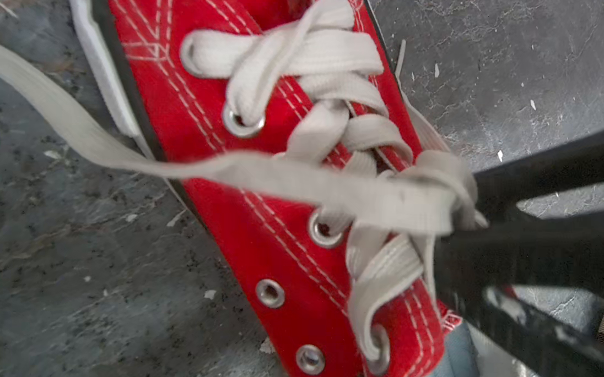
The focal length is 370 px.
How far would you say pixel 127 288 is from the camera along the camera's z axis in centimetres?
12.3

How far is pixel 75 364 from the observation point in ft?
0.383

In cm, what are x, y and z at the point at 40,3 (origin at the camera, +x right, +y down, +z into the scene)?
(-7.2, -4.9, 12.4)

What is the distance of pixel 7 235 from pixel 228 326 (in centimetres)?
6.3

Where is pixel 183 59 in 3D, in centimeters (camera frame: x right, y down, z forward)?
(-2.7, -2.9, 9.8)

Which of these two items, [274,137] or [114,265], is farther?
[114,265]

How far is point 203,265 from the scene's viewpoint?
0.431 ft

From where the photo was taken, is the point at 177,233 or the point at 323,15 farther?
the point at 177,233

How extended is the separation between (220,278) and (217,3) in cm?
7.9

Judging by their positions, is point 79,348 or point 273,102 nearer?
point 273,102

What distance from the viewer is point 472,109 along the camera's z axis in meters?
0.191

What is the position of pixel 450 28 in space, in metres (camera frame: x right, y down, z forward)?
(0.081, -0.082, 0.190)

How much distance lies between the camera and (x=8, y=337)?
4.44 inches

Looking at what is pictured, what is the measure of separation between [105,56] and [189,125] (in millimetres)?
36

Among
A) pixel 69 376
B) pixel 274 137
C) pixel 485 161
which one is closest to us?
pixel 274 137

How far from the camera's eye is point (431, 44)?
0.183 meters

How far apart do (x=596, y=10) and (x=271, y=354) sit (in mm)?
340

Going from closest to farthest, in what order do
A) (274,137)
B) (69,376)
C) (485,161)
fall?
(274,137) < (69,376) < (485,161)

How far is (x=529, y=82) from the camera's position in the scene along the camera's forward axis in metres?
0.215

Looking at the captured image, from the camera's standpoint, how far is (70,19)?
0.126 metres

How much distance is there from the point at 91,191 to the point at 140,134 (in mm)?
21

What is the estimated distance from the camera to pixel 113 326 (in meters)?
0.121

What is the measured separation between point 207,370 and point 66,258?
51 mm
